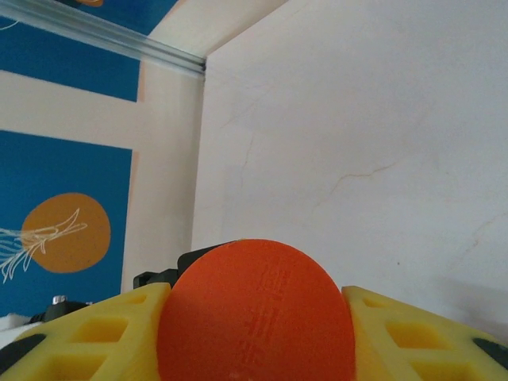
> my fingertips and the round orange cap at (x=256, y=313): how far apart? Answer in a sentence.
Right now, the round orange cap at (x=256, y=313) is 2.0 centimetres from the gripper tips.
